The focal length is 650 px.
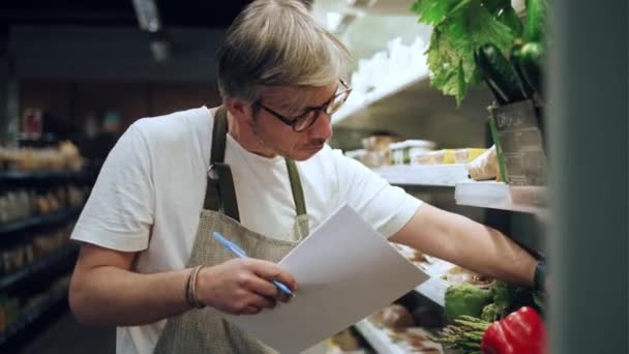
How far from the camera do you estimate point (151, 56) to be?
9.52 metres

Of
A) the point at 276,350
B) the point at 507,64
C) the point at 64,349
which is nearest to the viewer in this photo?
the point at 507,64

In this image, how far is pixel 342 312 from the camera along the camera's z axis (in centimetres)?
135

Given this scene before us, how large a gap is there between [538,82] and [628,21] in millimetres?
407

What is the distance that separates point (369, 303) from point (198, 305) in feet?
1.15

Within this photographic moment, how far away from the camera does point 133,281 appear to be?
135cm

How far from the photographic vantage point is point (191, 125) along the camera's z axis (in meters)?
1.54

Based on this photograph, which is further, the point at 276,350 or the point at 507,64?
the point at 276,350

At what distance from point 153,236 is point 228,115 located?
1.16 ft

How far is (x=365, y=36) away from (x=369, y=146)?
2.54 ft

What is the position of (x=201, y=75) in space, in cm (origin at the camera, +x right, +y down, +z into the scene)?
(-167, -150, 956)

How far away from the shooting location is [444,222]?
5.39 ft

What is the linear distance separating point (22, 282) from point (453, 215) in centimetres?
550

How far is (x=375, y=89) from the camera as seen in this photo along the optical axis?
2584 millimetres

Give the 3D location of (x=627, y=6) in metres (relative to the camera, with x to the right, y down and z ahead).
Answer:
(0.26, -0.14, 0.55)

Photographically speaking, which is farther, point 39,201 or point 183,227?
point 39,201

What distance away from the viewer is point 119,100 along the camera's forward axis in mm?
9336

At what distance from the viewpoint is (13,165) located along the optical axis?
5723mm

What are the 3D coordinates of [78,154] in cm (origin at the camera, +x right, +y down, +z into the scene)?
(-298, -28, 819)

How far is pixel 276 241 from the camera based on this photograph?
1542mm

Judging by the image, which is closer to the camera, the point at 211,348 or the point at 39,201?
the point at 211,348

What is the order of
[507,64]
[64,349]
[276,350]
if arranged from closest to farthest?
[507,64] < [276,350] < [64,349]

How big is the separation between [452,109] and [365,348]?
1096mm
